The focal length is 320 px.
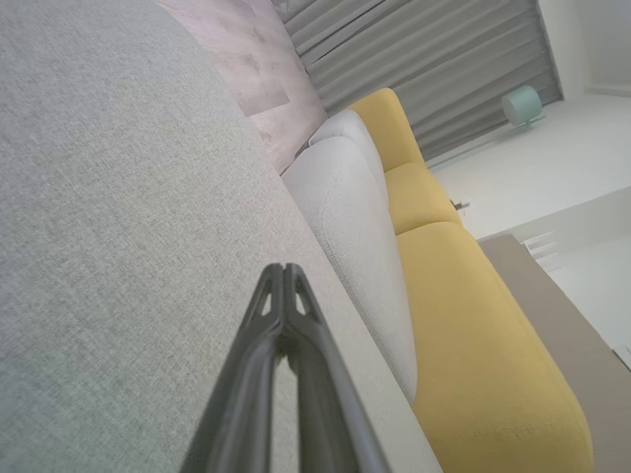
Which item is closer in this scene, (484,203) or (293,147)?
(293,147)

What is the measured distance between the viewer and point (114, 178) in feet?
0.52

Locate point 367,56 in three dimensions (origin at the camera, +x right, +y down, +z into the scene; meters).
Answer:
(0.503, -1.764, 3.266)

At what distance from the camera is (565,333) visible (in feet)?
3.87

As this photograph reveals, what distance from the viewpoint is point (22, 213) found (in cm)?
11.3

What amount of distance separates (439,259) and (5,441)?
1.43 meters

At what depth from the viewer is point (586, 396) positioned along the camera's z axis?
0.96 m

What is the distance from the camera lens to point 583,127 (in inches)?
100.73

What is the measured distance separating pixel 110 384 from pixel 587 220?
2.26 m

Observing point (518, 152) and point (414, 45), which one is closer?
point (518, 152)

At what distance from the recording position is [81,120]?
0.16 meters

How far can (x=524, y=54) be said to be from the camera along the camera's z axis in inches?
124.68

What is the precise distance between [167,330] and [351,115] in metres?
2.31

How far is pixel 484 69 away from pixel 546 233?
2142 mm

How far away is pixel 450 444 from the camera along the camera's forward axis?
75.1 centimetres

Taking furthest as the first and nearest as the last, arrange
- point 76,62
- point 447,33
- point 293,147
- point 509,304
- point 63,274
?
1. point 447,33
2. point 293,147
3. point 509,304
4. point 76,62
5. point 63,274

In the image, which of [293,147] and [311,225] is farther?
[293,147]

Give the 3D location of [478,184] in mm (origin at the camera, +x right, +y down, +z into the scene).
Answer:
(1211, -385, 2548)

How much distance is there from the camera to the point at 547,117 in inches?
122.16

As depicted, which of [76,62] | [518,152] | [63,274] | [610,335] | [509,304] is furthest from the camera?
[518,152]

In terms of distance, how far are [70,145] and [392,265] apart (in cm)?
91.2

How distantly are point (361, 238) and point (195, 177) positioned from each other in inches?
21.92

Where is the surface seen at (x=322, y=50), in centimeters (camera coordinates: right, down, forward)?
(6.0, -184.9, 326.1)
